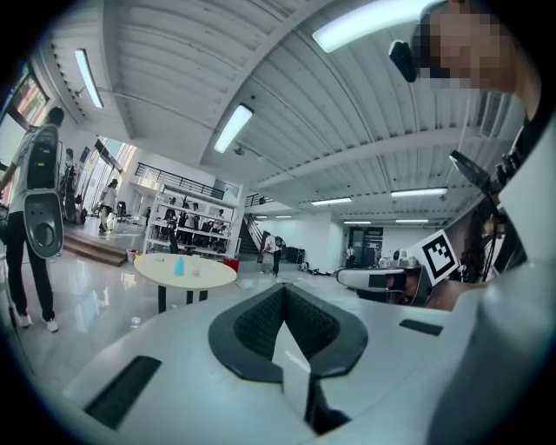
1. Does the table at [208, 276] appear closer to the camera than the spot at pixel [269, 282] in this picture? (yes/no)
yes
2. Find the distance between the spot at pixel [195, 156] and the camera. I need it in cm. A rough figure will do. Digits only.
292
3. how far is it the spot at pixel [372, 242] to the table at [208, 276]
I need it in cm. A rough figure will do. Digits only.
672
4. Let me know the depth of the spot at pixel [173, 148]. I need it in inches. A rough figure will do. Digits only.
99
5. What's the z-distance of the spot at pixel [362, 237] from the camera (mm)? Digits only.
5776
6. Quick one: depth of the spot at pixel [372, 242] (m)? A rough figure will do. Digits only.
5.49
